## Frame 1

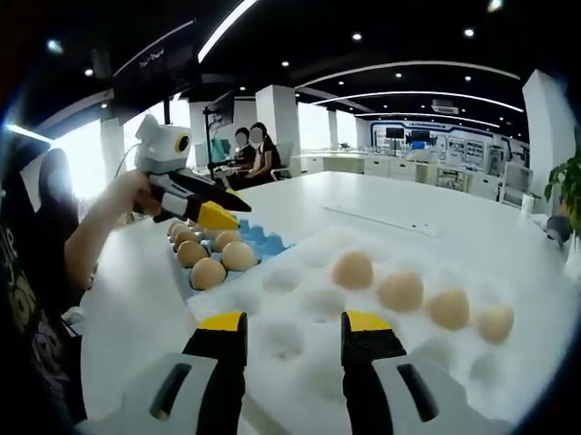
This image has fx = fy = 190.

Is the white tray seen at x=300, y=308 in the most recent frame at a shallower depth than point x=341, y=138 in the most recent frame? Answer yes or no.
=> Yes.
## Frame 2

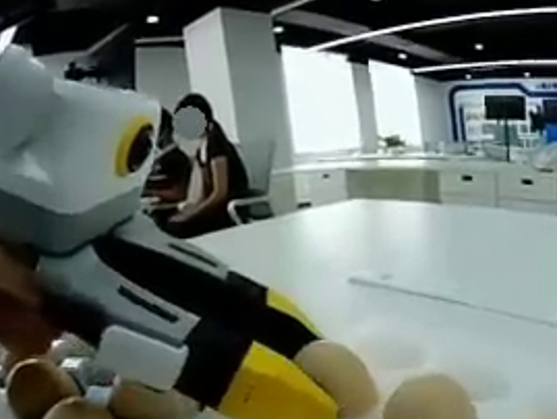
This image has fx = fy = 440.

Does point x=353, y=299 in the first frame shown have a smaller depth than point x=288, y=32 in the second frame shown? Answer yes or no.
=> Yes.
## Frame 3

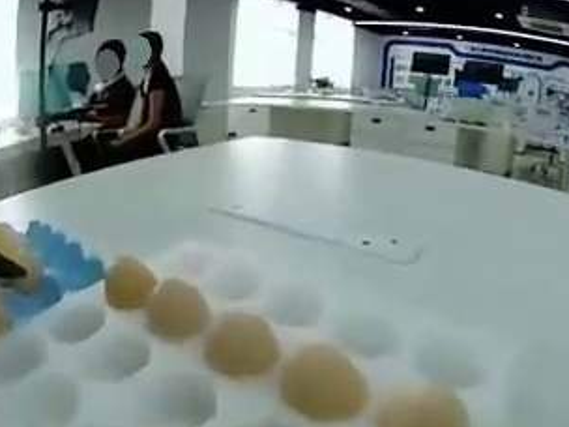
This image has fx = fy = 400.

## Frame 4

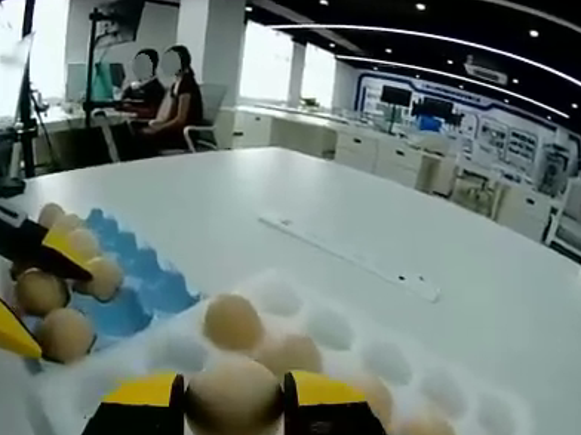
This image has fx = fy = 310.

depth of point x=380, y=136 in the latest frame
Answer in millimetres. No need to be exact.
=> ~2569 millimeters.
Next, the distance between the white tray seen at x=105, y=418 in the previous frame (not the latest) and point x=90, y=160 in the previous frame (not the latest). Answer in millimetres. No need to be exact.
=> ~2295 millimeters.
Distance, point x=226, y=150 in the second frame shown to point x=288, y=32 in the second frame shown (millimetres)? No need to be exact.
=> ~4188 millimeters.
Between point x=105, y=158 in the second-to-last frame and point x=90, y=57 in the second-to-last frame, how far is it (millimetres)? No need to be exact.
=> ~2891 millimeters.
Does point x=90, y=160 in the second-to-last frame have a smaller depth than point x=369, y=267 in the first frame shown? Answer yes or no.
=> No.
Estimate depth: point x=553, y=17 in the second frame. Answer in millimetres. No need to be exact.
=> ~4493 millimeters.
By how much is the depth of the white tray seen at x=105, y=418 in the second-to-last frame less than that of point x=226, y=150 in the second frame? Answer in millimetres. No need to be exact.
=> 2029 millimeters.
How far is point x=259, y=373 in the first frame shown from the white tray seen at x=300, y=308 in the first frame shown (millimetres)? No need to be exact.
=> ~65 millimeters.
